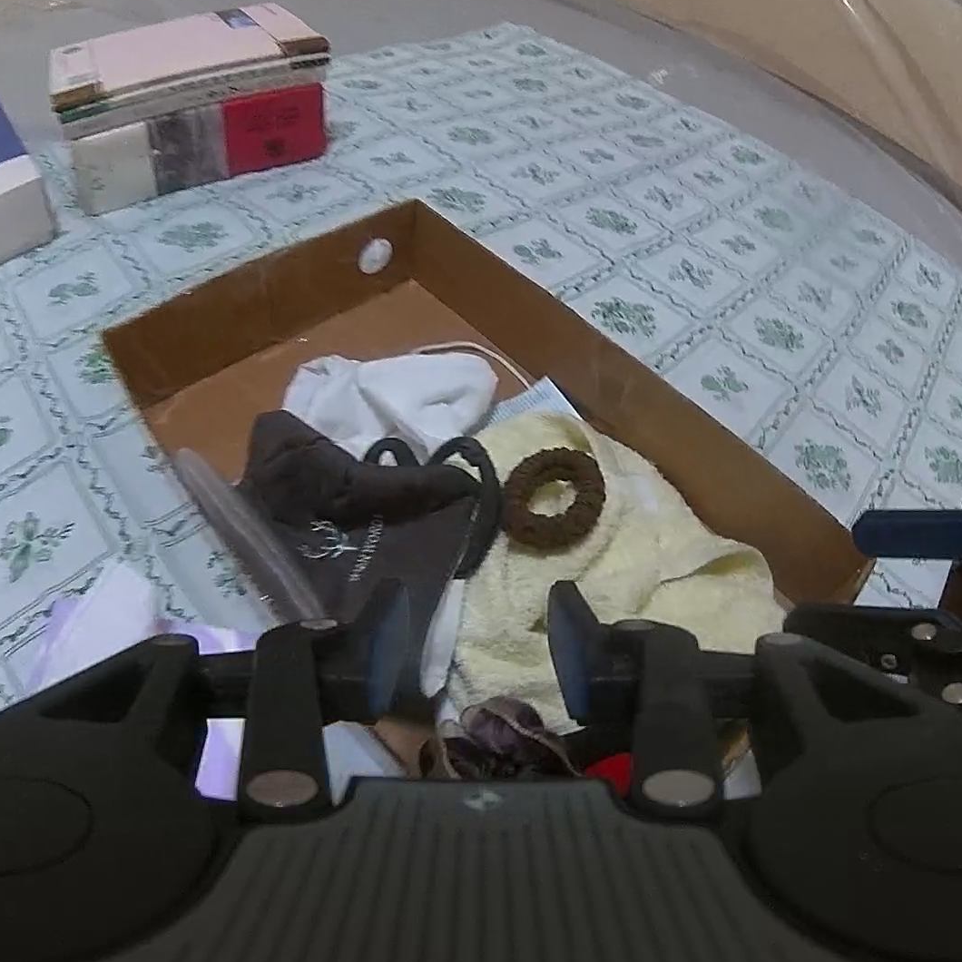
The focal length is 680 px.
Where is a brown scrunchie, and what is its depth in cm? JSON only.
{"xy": [546, 534], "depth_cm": 26.6}
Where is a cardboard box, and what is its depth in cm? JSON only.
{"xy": [214, 357], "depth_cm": 36.6}
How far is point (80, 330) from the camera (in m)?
0.39
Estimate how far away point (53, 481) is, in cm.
31.3
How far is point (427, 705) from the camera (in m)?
0.23
